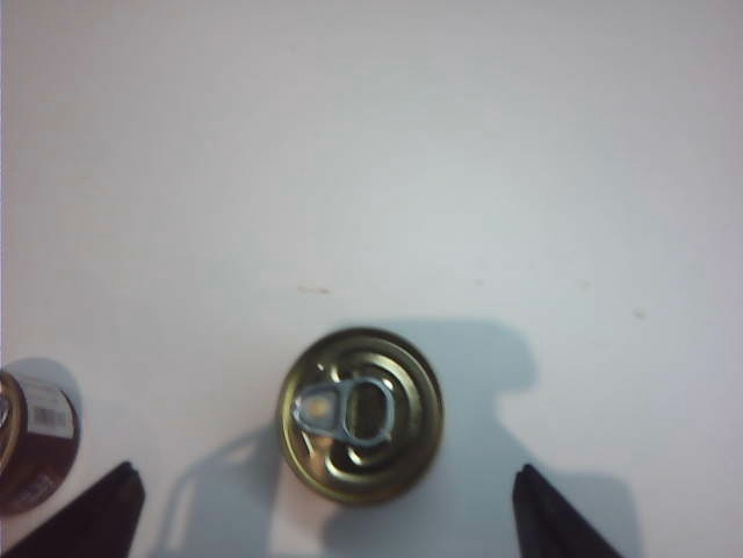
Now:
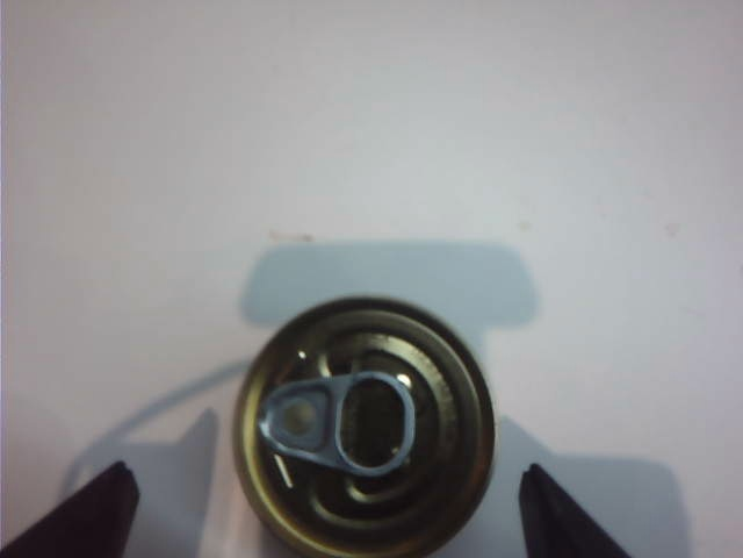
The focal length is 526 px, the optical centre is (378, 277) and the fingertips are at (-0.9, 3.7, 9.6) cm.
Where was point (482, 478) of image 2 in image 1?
[436, 447]
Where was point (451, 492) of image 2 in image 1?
[416, 456]
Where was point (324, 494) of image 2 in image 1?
[334, 459]
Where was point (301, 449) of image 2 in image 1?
[319, 428]
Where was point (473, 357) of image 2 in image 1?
[432, 369]
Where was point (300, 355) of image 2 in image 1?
[318, 366]
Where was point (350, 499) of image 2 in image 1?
[351, 462]
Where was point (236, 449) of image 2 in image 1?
[278, 428]
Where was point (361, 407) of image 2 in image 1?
[360, 402]
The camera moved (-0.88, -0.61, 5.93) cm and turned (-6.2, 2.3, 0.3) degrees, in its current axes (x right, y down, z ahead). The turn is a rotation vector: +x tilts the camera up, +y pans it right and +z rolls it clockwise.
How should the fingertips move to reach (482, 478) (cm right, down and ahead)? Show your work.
Match in image 1: (436, 447)
Lens distortion: small
Without the rotation = (436, 447) rotated by (6.2, -2.3, -0.3) degrees = (414, 385)
Shift in y = 385 − 478 = -93 px
Pixels from centre = 385 − 277 = 108 px
Depth = (focal length × move down − pixels from centre × move ahead) ÷ shift = (526 × (-0.61) − 108 × 5.93) ÷ (-93) = (-320.86 − 640.44) ÷ (-93) = -961.3 ÷ (-93) = 10.3 cm
Right of the camera = (x − centre x) × depth ÷ focal length = (482 − 378) × 10.3 ÷ 526 = 2.0 cm
Down from the camera = (y − centre y) × depth ÷ focal length = (478 − 277) × 10.3 ÷ 526 = 3.9 cm
From the fingertips = (right, down, depth) − fingertips = (2.0, 3.9, 10.3) − (-0.9, 3.7, 9.6) = (2.9, 0.2, 0.7) cm
Between the fingers? maybe
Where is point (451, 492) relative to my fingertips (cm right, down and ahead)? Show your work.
Match in image 1: (416, 456)
Lens distortion: small
Without the rotation = (416, 456) rotated by (6.2, -2.3, -0.3) degrees = (395, 394)
Shift in y = 394 − 492 = -98 px
Pixels from centre = 394 − 277 = 117 px
Depth = (focal length × move down − pixels from centre × move ahead) ÷ shift = (526 × (-0.61) − 117 × 5.93) ÷ (-98) = (-320.86 − 693.81) ÷ (-98) = -1014.67 ÷ (-98) = 10.4 cm
Right of the camera = (x − centre x) × depth ÷ focal length = (451 − 378) × 10.4 ÷ 526 = 1.4 cm
Down from the camera = (y − centre y) × depth ÷ focal length = (492 − 277) × 10.4 ÷ 526 = 4.3 cm
From the fingertips = (right, down, depth) − fingertips = (1.4, 4.3, 10.4) − (-0.9, 3.7, 9.6) = (2.3, 0.6, 0.8) cm
Between the fingers? maybe
